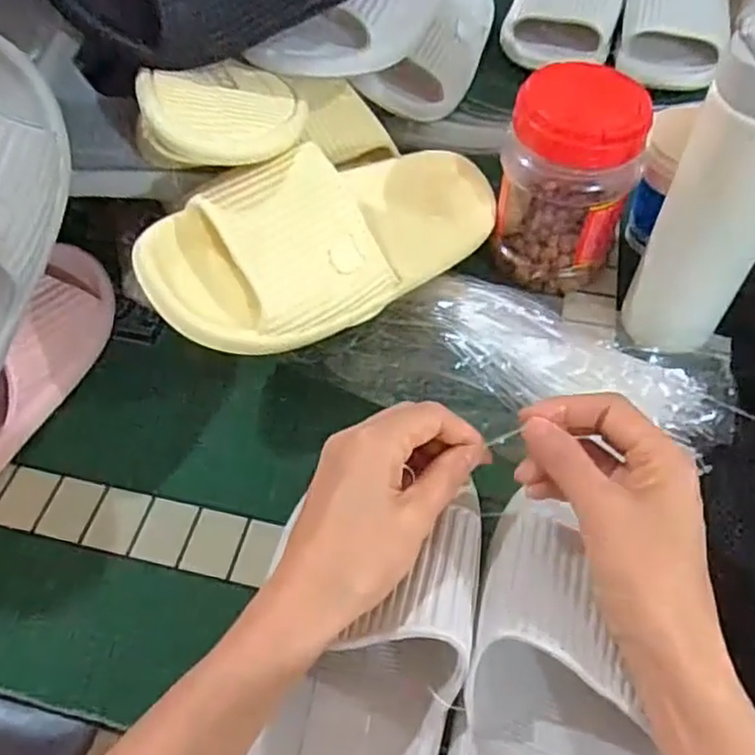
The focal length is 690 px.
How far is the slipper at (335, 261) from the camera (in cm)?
45.4
